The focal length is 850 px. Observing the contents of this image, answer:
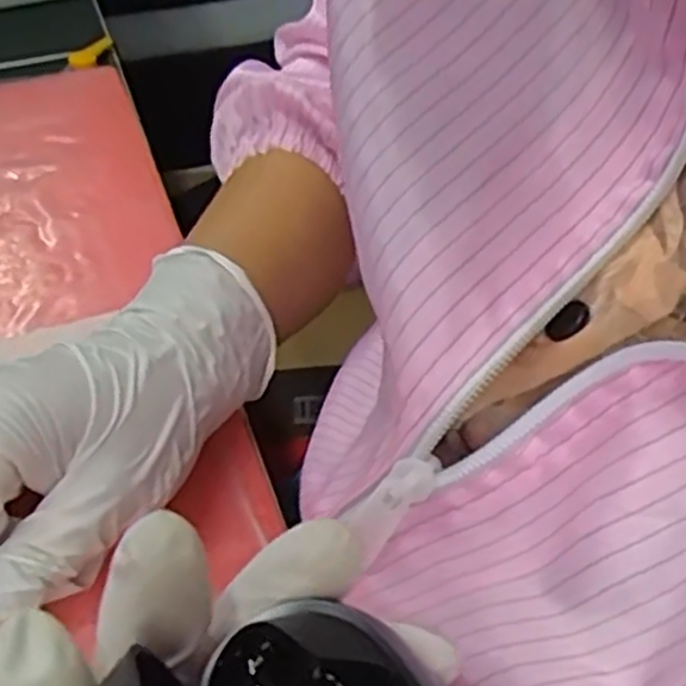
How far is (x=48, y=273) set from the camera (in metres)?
0.37

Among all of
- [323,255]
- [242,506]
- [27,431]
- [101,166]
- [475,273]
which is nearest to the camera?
[475,273]

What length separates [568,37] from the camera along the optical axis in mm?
207

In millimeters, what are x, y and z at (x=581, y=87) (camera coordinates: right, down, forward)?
(56, -59, 205)

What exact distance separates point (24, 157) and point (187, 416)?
9.44 inches

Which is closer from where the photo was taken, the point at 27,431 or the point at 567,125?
the point at 567,125

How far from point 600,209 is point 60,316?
0.23m

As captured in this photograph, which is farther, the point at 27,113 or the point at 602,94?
the point at 27,113

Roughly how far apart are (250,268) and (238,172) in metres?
0.06

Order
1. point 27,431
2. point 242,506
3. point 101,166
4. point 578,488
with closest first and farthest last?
1. point 578,488
2. point 27,431
3. point 242,506
4. point 101,166

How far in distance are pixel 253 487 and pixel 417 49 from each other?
152mm

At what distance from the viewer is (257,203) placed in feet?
1.10

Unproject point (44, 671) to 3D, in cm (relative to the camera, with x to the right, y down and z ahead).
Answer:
(-4.5, 4.9, 12.3)

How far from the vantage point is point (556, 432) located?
175mm

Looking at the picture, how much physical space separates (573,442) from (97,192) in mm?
309

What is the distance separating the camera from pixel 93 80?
487mm

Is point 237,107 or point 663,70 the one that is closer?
point 663,70

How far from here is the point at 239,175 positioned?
13.92 inches

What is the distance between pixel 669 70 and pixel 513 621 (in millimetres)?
122

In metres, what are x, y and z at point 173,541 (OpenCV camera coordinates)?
(-0.028, 0.033, 0.136)

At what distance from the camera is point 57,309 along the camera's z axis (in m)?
0.35

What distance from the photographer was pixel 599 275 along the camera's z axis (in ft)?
0.65

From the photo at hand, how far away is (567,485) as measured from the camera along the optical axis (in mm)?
175
